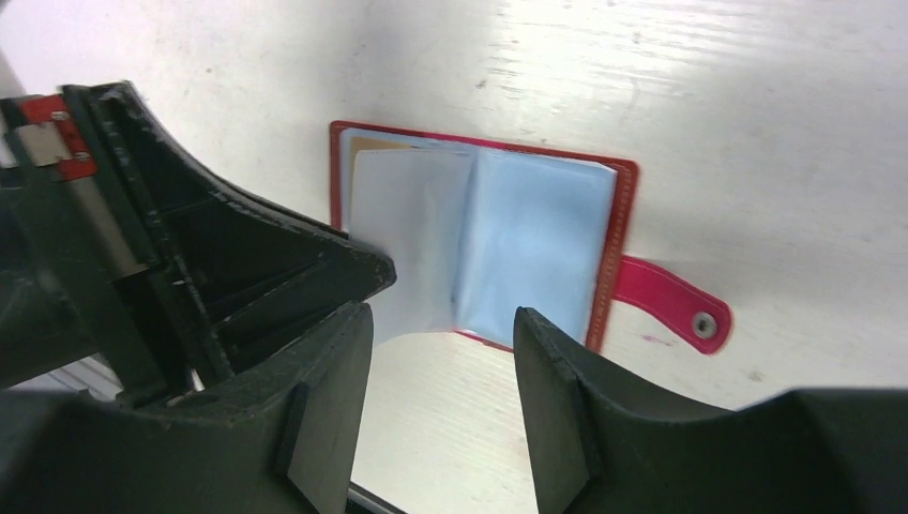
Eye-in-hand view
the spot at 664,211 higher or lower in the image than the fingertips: higher
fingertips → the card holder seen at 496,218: 8 centimetres
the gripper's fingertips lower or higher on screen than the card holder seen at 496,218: lower
